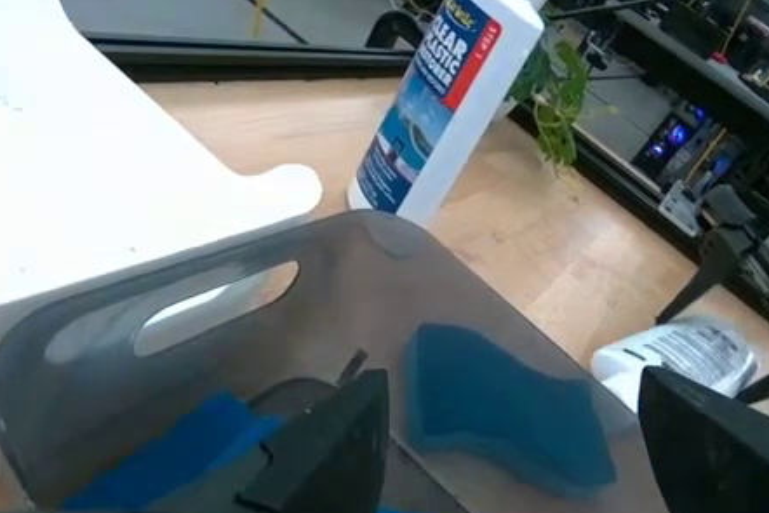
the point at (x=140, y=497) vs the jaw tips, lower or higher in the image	lower
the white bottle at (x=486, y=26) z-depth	10.4 inches
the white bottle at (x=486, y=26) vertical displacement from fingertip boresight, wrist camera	up: 3.2 inches
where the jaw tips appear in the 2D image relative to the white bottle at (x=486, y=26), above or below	below
